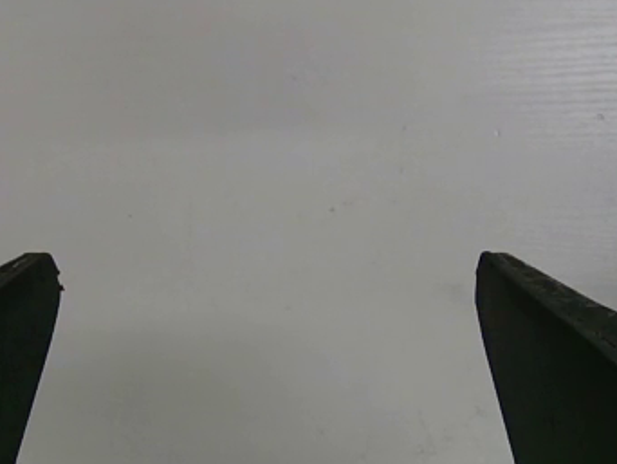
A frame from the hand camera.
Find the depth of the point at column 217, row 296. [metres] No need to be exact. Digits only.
0.37

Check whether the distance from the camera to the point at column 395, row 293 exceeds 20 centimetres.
yep

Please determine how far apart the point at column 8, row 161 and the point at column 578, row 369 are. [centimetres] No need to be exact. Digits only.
36

